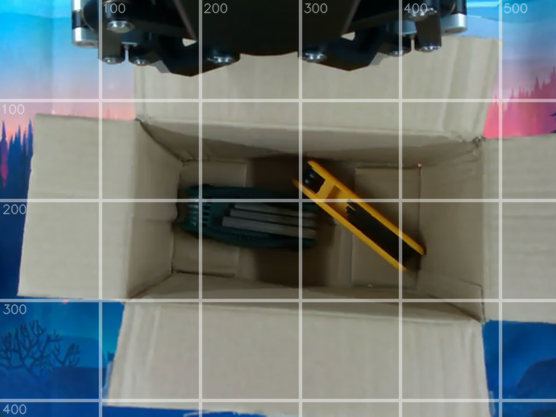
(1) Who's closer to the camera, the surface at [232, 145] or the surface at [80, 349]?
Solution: surface at [232, 145]
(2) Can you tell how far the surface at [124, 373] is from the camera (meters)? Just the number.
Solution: 0.28
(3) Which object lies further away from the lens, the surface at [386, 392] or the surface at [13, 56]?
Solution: surface at [13, 56]
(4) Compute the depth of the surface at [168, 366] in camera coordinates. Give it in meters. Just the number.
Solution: 0.28
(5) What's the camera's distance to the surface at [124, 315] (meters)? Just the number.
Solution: 0.30
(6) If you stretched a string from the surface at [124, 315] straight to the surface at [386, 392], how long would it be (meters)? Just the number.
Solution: 0.15
